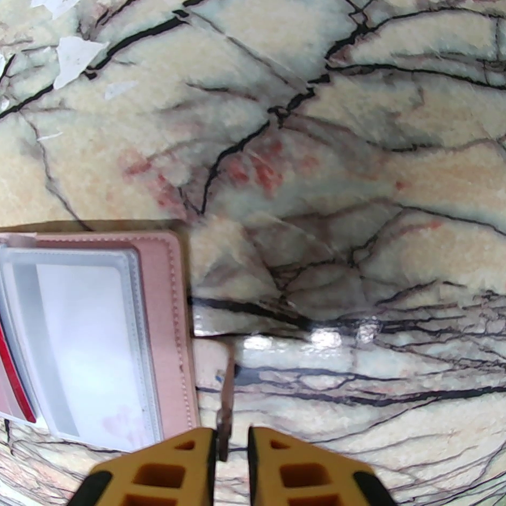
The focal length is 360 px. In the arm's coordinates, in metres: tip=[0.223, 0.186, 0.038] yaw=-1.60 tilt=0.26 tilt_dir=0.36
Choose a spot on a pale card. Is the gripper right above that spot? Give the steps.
Pale card: pixel (79, 331)
Going straight down, the gripper lands at: (252, 342)
Offset right in the image ≈ -0.063 m
Offset up in the image ≈ 0.005 m
Image right, in the arm's axes = (cos(yaw), sin(yaw)) = (cos(-1.60), sin(-1.60)) = (-0.029, -1.000)
Image up, in the arm's axes = (-sin(yaw), cos(yaw)) = (1.000, -0.029)
Move = offset right · image right + offset up · image up = -0.063 · (-0.029, -1.000) + 0.005 · (1.000, -0.029) = (0.007, 0.063) m
Target = tip + move = (0.223, 0.186) + (0.007, 0.063) = (0.230, 0.249) m
Distance to move = √(0.007² + 0.063²) = 0.063 m
Lined up (within 0.02 m)? 0.063 ≥ 0.02, so no
